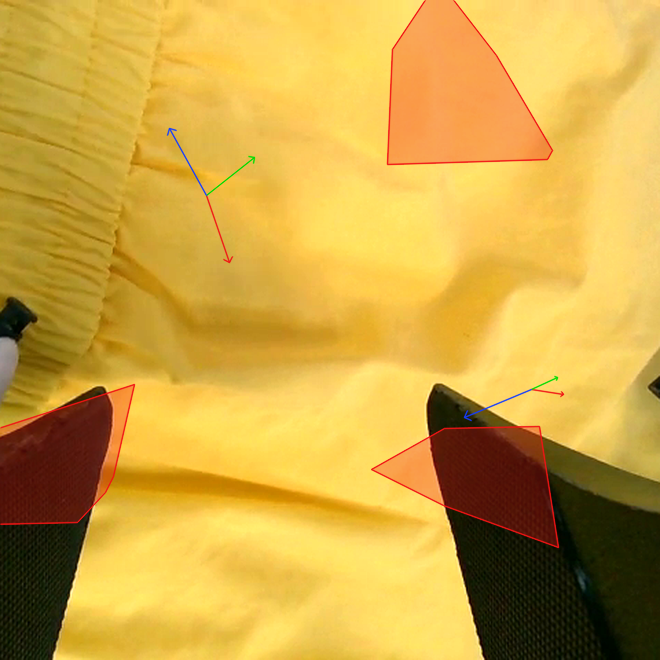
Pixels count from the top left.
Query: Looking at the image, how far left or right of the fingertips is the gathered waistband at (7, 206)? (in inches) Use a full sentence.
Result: With respect to the gripper tips, the lateral displacement of the gathered waistband at (7, 206) is 2.6 inches to the left.
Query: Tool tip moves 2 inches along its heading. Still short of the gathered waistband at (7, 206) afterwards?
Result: Nope.
